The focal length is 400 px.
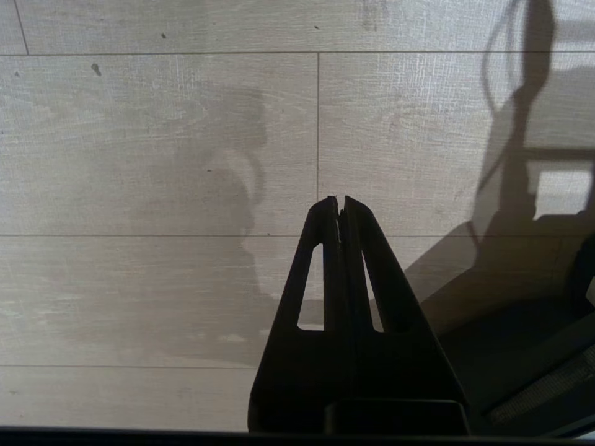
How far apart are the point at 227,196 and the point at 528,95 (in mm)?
326

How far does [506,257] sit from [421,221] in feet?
0.37

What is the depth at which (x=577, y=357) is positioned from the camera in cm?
28.2

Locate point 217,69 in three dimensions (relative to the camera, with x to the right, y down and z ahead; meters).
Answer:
(-0.078, -0.151, 0.397)

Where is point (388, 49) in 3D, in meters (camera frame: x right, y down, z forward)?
(0.088, -0.166, 0.383)

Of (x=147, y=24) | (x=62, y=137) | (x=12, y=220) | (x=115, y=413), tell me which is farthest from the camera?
(x=115, y=413)

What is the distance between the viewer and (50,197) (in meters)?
0.46

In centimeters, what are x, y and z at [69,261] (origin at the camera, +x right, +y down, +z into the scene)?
(-27.5, 4.6, 48.7)

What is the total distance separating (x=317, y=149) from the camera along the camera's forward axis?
0.42m

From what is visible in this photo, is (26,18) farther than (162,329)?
No

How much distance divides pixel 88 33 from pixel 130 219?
193 mm

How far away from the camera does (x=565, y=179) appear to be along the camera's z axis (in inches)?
16.79

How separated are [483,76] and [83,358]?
23.48 inches

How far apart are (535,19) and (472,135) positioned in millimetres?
115

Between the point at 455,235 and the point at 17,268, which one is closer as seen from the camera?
the point at 455,235

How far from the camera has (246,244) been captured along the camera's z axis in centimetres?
47.0

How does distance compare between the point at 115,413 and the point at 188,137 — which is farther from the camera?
the point at 115,413

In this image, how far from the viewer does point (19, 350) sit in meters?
0.54

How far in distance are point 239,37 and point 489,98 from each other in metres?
0.25

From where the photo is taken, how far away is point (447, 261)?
0.47m

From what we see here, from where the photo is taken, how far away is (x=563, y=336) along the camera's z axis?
30.4cm

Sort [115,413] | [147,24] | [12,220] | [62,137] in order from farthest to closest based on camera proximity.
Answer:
[115,413], [12,220], [62,137], [147,24]

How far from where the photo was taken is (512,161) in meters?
0.42
